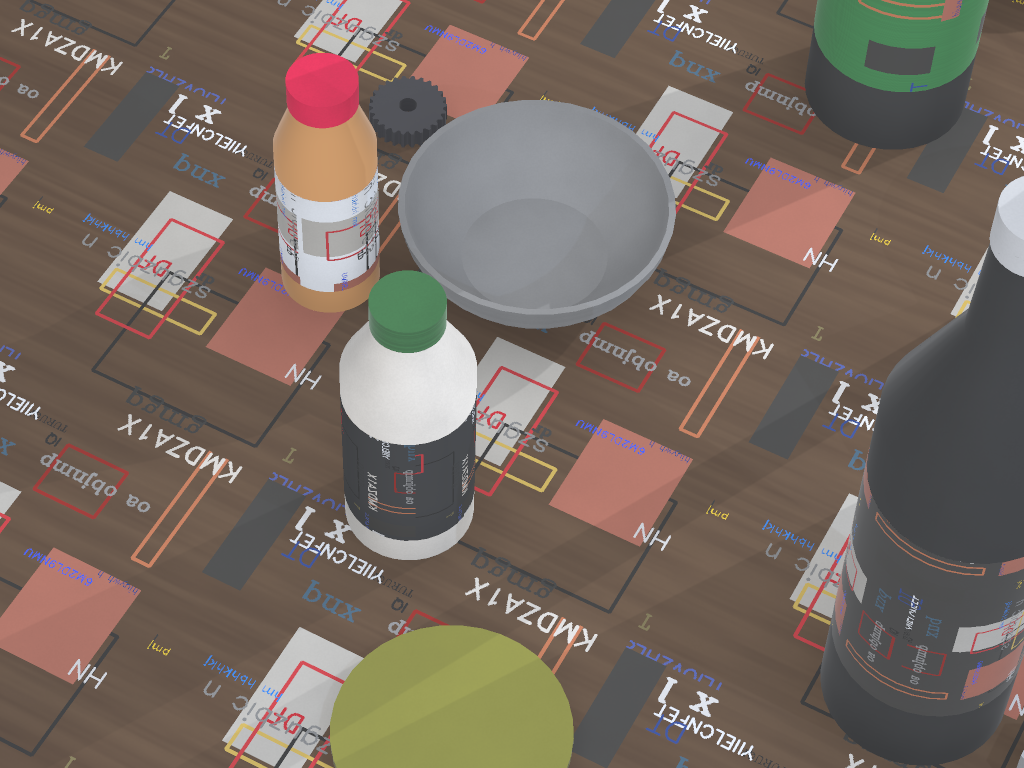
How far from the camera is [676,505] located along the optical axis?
119.2 centimetres

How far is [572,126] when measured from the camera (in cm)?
127.4

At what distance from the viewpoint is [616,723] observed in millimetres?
1130

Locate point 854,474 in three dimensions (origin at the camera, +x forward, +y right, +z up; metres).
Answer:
(1.203, 0.146, -0.039)

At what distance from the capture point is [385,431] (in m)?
1.100

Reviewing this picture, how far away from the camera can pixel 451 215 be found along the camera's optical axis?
1.269 meters

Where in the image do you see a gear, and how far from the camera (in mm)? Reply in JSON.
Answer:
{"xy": [401, 101], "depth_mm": 1311}

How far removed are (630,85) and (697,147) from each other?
48 millimetres

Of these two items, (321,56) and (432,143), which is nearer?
(321,56)

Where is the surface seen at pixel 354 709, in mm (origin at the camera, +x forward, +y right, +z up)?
(1126, -63, -130)

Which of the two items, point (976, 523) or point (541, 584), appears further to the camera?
point (541, 584)

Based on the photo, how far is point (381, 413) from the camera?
109.3cm

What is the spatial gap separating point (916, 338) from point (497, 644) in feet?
0.806

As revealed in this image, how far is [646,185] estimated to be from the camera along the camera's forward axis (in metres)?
1.260

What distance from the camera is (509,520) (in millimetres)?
1186

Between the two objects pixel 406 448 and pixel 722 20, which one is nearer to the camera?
pixel 406 448

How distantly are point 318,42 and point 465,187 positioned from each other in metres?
0.123

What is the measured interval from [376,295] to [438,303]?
2.4cm
